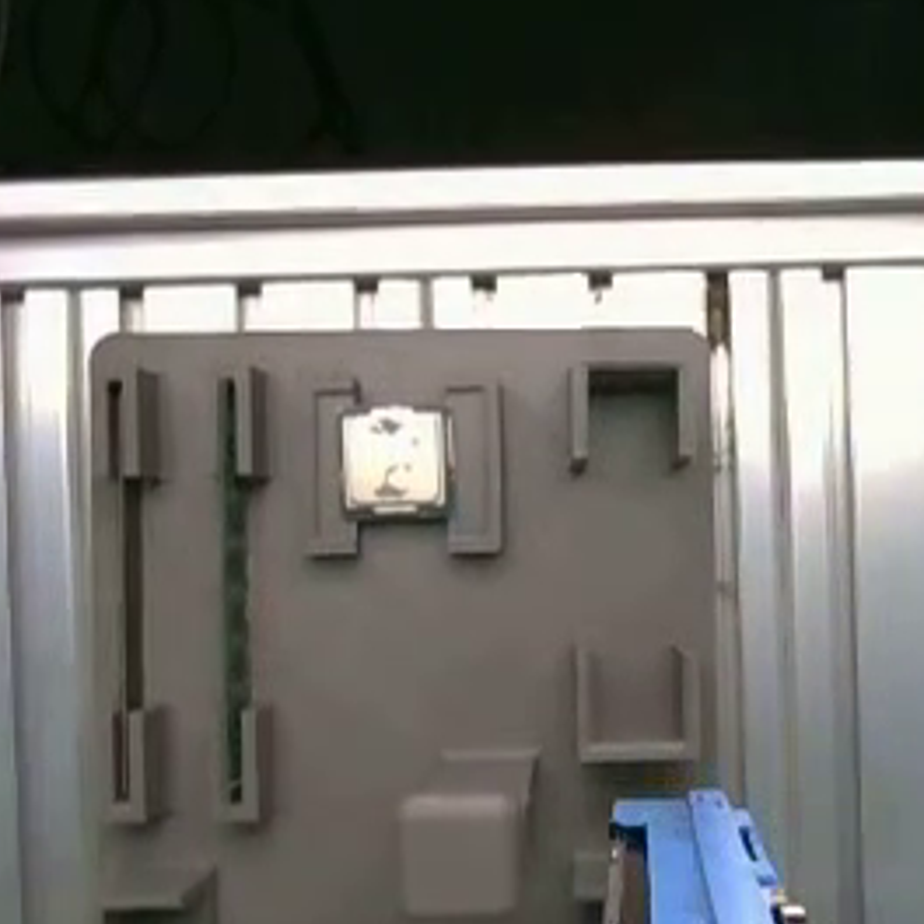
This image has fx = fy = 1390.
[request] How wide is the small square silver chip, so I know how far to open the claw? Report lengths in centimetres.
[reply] 3.4
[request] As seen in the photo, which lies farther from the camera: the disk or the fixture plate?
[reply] fixture plate
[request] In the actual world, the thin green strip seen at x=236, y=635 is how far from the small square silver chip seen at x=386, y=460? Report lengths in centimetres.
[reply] 7.6
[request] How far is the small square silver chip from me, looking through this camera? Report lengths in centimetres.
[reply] 44.8
